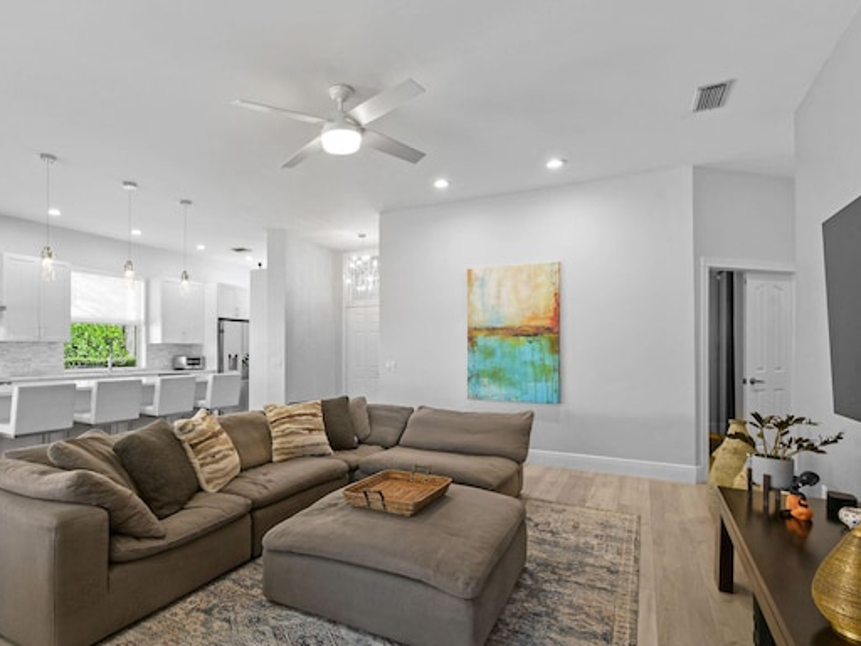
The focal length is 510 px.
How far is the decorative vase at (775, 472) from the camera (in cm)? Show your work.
Endpoints: (748, 466), (794, 466)
Actual span ~ 21.7 cm
Apparent span = 794 - 748 = 46 px
Distance = focal length * actual span / apparent span = 510 * 21.7 / 46 = 240.6 cm
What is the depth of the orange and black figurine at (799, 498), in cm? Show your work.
Endpoints: (808, 470), (796, 519)
Actual span ~ 21.4 cm
Apparent span = sqrt((808 - 796)**2 + (519 - 470)**2) = 50 px
Distance = focal length * actual span / apparent span = 510 * 21.4 / 50 = 218.3 cm
